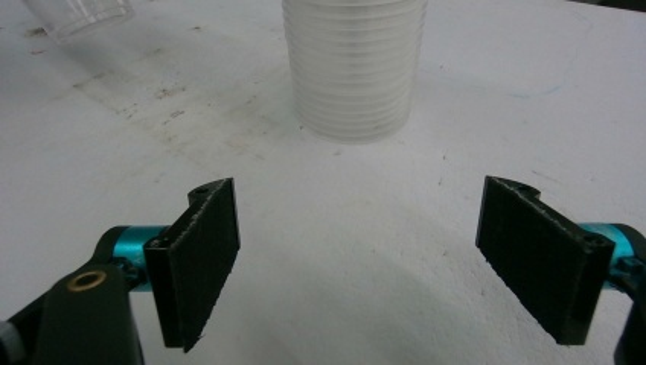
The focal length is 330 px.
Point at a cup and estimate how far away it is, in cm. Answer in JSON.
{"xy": [352, 37], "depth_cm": 14.3}
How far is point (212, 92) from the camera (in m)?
0.227
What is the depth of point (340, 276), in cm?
12.9
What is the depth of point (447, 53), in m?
0.252
